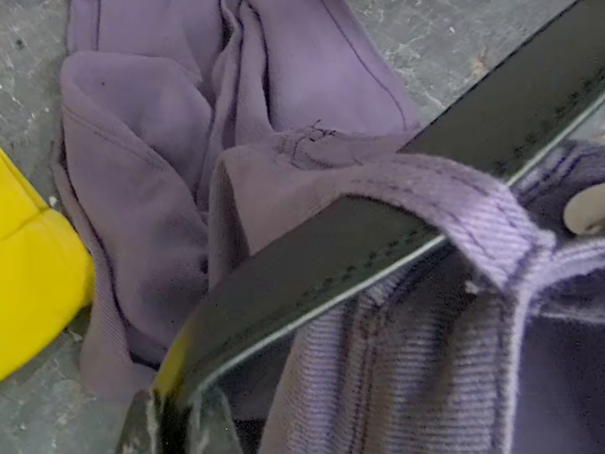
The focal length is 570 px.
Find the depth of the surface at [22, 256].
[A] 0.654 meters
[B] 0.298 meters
B

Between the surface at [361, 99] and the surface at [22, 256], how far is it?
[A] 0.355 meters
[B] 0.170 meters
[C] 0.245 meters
C

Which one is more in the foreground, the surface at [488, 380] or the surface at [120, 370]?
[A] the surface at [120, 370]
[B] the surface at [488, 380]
B

